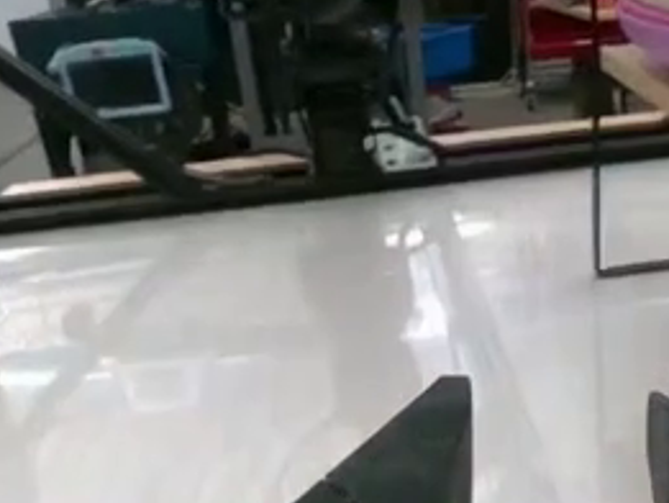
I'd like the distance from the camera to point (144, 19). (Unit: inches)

Roughly 101.2 in.

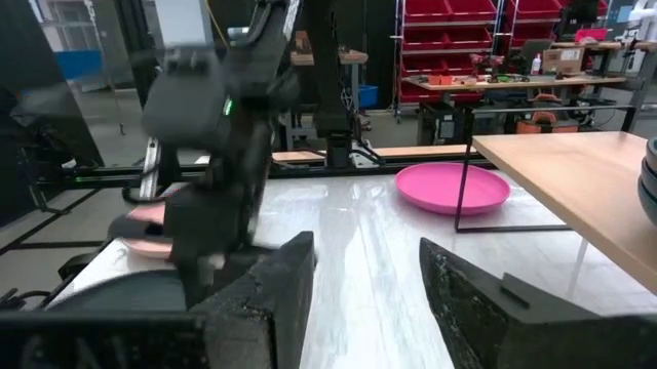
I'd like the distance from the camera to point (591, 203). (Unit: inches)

Roughly 10.2 in.

